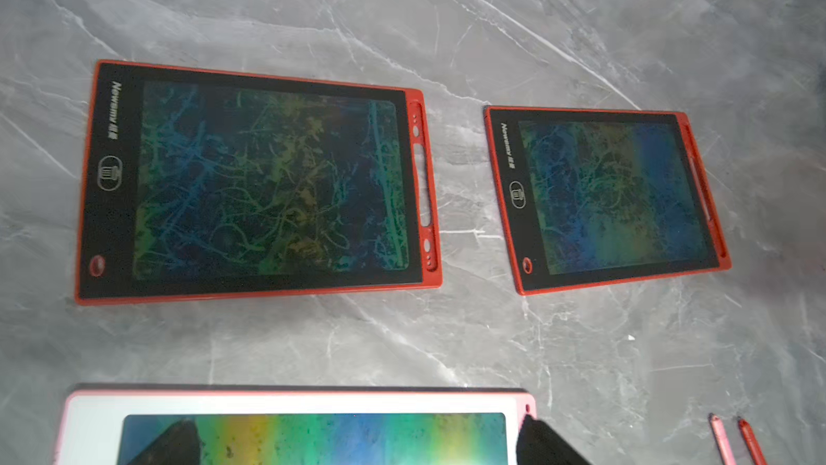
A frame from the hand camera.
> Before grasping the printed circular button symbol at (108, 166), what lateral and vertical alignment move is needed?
Go 15.9 cm to the left and 2.8 cm up.
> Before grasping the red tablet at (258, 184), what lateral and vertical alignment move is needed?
Go 7.5 cm to the left and 1.3 cm up.
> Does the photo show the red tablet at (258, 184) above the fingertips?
Yes.
